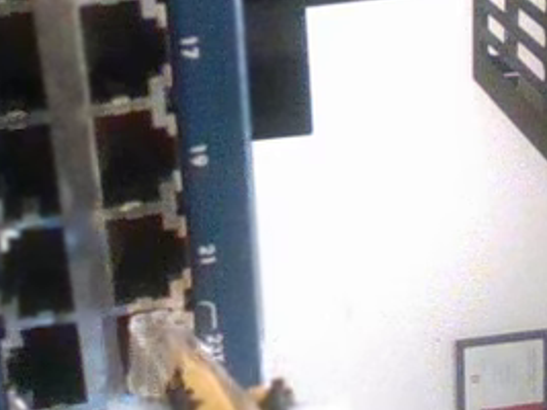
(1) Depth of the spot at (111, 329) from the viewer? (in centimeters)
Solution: I'd say 16 cm.
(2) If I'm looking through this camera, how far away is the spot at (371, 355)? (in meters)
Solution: It's 3.45 m away.
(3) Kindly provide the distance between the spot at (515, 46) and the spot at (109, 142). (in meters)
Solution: roughly 0.42 m
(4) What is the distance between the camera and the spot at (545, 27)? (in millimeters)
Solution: About 497 mm.
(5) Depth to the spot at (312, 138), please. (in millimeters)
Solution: Approximately 3031 mm.
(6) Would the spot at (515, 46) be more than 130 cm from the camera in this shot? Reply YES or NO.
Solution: NO
